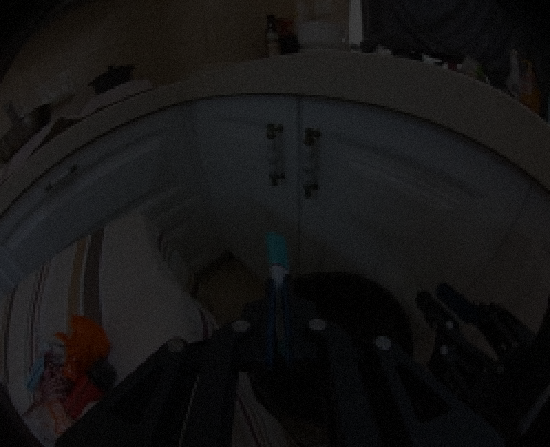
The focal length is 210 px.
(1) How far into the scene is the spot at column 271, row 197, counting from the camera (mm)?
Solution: roughly 458 millimetres
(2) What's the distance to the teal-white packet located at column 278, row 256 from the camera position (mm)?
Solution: roughly 142 millimetres
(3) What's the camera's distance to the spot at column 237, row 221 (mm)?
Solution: roughly 660 millimetres
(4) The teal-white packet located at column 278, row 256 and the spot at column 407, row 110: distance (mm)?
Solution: roughly 191 millimetres
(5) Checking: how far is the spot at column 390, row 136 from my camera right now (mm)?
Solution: roughly 211 millimetres
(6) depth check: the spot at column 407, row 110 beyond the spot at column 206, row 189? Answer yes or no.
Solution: no
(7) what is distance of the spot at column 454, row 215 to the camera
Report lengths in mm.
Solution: roughly 194 millimetres
